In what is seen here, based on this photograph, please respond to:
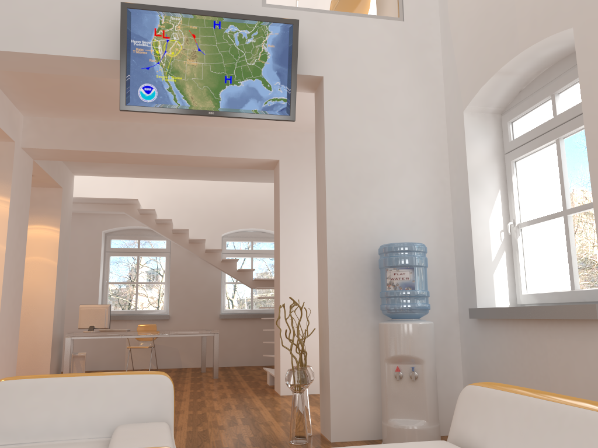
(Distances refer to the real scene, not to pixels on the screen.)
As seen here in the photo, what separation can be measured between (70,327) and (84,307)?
1.90m

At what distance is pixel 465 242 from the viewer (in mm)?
4240

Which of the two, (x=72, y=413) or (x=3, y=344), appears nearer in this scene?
(x=72, y=413)

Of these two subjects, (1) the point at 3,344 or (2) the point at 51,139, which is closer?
(1) the point at 3,344

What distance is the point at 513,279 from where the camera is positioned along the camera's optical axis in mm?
4145

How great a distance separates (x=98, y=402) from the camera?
2.64 metres

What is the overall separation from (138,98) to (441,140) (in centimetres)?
258

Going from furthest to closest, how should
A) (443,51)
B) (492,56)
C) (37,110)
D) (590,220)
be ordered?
1. (37,110)
2. (590,220)
3. (443,51)
4. (492,56)

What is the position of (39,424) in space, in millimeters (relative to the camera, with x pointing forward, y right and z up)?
(2526, -1266, -978)

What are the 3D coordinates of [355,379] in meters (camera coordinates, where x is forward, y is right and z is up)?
(4.07, 0.45, -1.22)

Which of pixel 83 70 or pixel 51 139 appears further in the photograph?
pixel 51 139

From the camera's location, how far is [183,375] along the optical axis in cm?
856

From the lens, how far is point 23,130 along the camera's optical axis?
628 cm

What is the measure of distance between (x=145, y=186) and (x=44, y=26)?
6412 millimetres

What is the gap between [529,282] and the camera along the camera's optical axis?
164 inches

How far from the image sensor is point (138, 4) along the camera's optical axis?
13.0ft

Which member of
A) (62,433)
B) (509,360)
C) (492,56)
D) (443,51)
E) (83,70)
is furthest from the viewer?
(443,51)

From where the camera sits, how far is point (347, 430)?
399cm

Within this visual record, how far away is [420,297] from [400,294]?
15 centimetres

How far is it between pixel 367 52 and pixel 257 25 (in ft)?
3.41

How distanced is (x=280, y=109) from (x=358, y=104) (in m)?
0.71

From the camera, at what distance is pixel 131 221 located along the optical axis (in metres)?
10.2

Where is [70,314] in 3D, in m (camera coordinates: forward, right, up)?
(9.67, -4.26, -1.70)
